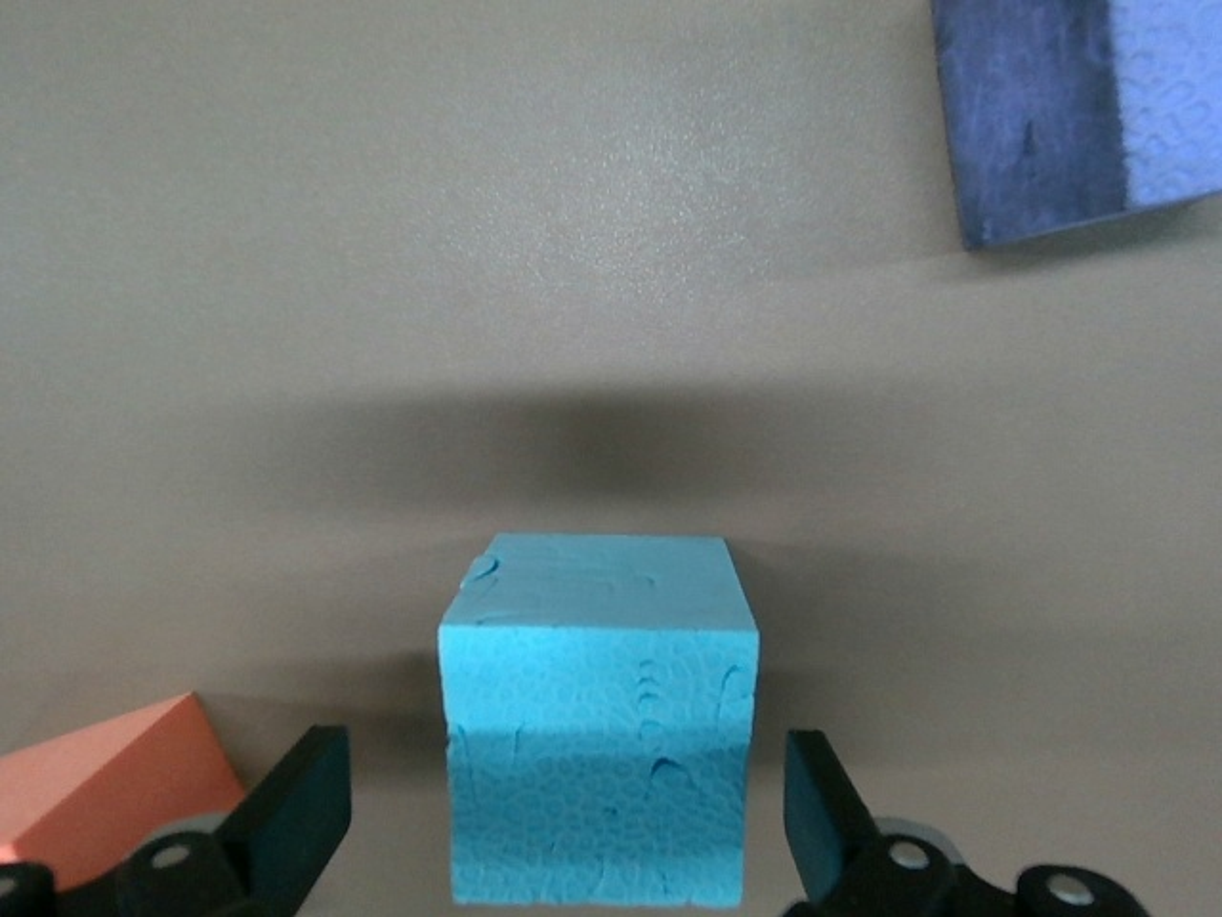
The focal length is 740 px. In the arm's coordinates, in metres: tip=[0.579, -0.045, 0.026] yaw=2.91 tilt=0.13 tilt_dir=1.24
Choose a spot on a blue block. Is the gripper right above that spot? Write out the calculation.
Blue block: pixel (600, 654)
Where the gripper would land: (570, 746)
Gap right in the picture ≈ 0.008 m
Gap up in the picture ≈ 0.034 m
Picture right, in the arm's axes = (cos(yaw), sin(yaw)) = (cos(2.91), sin(2.91)) = (-0.973, 0.230)
Picture up, in the arm's axes = (-sin(yaw), cos(yaw)) = (-0.230, -0.973)
Move = gap right × picture right + gap up × picture up = 0.008 × (-0.973, 0.230) + 0.034 × (-0.230, -0.973) = (-0.016, -0.031) m
New position = tip + move = (0.579, -0.045) + (-0.016, -0.031) = (0.563, -0.076) m
Length of the move = √((-0.016)² + (-0.031)²) = 0.035 m
Lined up (within 0.02 m)? 0.035 ≥ 0.02, so no
